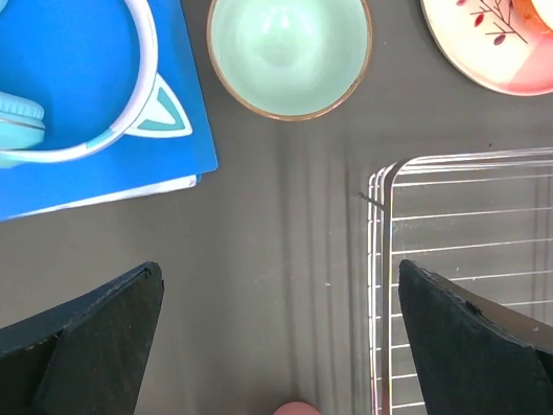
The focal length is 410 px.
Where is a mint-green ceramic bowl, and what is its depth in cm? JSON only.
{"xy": [290, 39], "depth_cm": 33.3}
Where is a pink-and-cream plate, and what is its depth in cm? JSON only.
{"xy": [476, 26], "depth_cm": 36.1}
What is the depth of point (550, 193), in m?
0.40
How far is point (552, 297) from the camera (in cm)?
41.4
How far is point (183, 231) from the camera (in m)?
0.36
